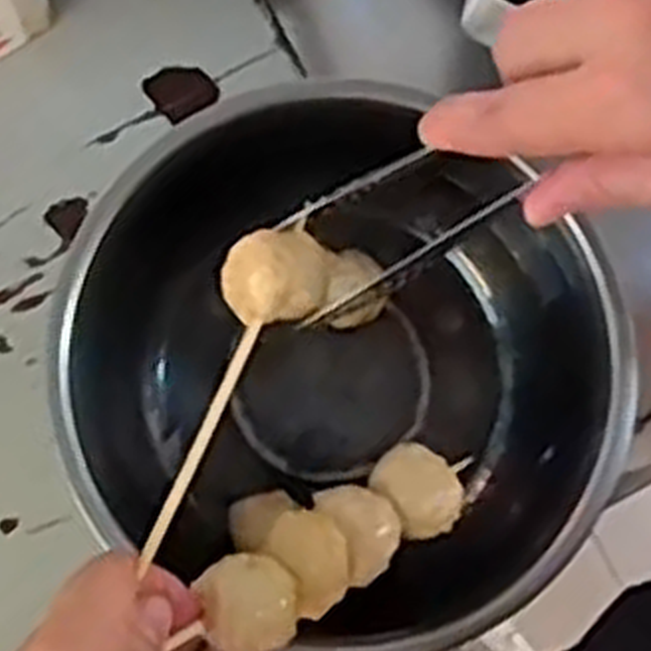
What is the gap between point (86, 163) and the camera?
1.915ft

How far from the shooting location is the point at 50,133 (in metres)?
0.585

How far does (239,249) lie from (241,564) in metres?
0.108

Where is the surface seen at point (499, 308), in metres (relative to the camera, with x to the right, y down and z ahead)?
(0.075, -0.008, 0.554)

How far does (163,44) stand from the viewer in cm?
59.4

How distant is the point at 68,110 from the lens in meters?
0.587

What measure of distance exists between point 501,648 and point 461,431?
2.549 ft

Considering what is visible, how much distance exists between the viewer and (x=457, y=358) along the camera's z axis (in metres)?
0.580

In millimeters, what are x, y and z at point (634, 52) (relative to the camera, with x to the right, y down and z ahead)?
(81, -72, 331)

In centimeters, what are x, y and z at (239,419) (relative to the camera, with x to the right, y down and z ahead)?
(-3.9, 4.2, 56.4)

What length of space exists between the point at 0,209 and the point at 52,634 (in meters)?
0.264

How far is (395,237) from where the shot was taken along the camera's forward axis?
578 millimetres

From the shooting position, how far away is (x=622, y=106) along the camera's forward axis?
334 millimetres

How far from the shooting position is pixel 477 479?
495 millimetres

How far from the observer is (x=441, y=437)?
22.60 inches

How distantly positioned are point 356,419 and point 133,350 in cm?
10.4
